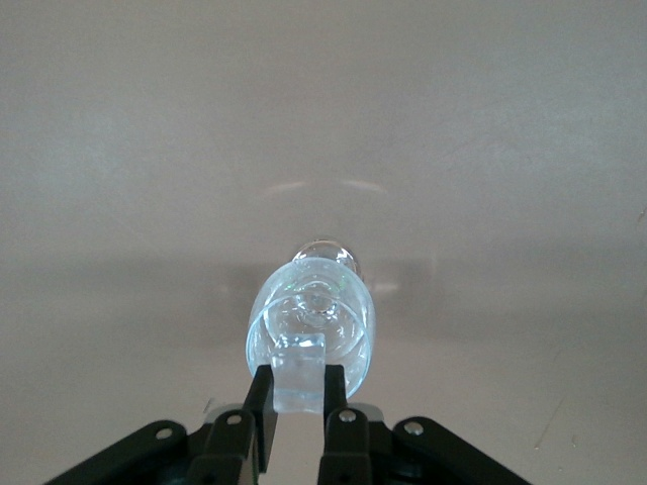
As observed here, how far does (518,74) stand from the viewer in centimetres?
36.0

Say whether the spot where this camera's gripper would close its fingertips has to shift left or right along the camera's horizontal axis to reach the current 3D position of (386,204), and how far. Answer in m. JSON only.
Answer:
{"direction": "right", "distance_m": 0.070}

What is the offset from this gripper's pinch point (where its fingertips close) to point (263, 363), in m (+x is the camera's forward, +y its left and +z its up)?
(0.018, 0.018, 0.004)

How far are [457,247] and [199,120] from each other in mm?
279

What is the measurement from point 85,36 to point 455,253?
1.360 ft

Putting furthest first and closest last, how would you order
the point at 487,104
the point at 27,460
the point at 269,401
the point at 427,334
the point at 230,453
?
the point at 27,460
the point at 427,334
the point at 487,104
the point at 269,401
the point at 230,453

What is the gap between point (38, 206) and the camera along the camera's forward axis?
39.5cm

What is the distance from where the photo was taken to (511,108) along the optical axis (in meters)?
0.364

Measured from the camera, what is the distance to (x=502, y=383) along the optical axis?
39.7 cm

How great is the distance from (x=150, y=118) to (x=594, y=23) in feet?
1.390

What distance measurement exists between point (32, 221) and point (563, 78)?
21.18 inches

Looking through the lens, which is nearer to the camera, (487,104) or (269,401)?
(269,401)

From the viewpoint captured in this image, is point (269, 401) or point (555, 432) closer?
point (269, 401)

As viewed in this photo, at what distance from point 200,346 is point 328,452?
339 mm

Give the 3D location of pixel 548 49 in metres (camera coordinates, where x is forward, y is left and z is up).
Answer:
(0.356, -0.205, 0.180)

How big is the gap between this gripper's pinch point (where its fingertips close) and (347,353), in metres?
0.031

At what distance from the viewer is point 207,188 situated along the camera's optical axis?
385 mm

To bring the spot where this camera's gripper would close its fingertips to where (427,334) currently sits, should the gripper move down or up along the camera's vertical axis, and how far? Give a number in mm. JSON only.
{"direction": "down", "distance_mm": 32}

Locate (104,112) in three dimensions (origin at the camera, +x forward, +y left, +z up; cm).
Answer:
(38.1, 21.7, 12.9)

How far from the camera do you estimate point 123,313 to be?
1.328ft

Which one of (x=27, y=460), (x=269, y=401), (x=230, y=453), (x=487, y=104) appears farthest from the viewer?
(x=27, y=460)

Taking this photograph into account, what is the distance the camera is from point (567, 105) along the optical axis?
361 mm

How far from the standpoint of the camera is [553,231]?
1.234 ft

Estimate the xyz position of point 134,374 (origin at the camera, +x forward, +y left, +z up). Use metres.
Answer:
(0.413, 0.203, -0.139)

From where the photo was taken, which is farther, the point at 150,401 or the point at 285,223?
the point at 150,401

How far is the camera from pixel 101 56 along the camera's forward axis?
0.374 meters

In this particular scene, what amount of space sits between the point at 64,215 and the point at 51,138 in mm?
77
